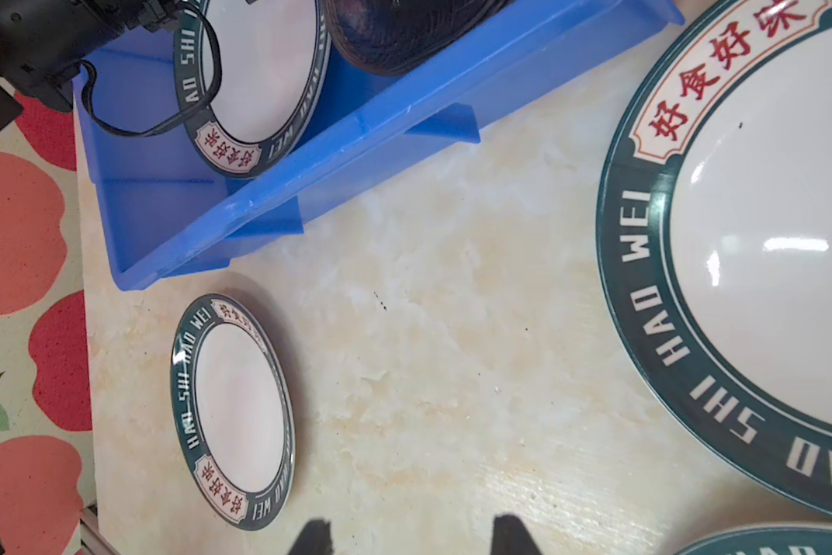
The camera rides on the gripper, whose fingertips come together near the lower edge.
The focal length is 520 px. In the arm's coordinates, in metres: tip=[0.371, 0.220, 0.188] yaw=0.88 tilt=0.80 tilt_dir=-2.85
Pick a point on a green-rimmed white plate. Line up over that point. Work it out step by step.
Green-rimmed white plate: at (260, 71)
Going straight down, the gripper lands at: (651, 367)
Gap right in the image ≈ -0.260 m
Gap up in the image ≈ 0.154 m
Image right, in the arm's axes = (cos(yaw), sin(yaw)) = (cos(0.88), sin(0.88)) = (0.637, 0.771)
Image up, in the arm's axes = (-sin(yaw), cos(yaw)) = (-0.771, 0.637)
Move = gap right × image right + gap up × image up = -0.260 × (0.637, 0.771) + 0.154 × (-0.771, 0.637) = (-0.284, -0.102) m
Target = tip + move = (0.371, 0.220) + (-0.284, -0.102) = (0.087, 0.118) m
Distance to move = √((-0.284)² + (-0.102)²) = 0.302 m
Lined up before moving (within 0.02 m)? 0.302 ≥ 0.02, so no
